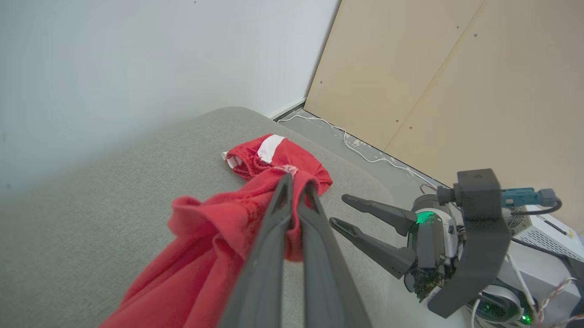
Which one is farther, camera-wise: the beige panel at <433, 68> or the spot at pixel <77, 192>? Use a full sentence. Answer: Between the beige panel at <433, 68> and the spot at pixel <77, 192>, the greater distance from the camera belongs to the beige panel at <433, 68>.
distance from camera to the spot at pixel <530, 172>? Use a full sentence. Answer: The picture puts the spot at pixel <530, 172> at a depth of 1.030 meters.
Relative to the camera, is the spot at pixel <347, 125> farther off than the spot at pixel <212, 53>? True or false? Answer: true
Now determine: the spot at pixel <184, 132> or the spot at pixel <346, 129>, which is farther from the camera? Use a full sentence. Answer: As for the spot at pixel <184, 132> and the spot at pixel <346, 129>, the farther away is the spot at pixel <346, 129>.
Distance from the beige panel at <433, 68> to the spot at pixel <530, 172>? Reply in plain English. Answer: Straight-line distance, the spot at pixel <530, 172> to the beige panel at <433, 68>: 0.706 meters.
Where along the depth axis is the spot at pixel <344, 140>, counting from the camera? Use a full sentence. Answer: The camera is separated from the spot at pixel <344, 140> by 1.342 meters.
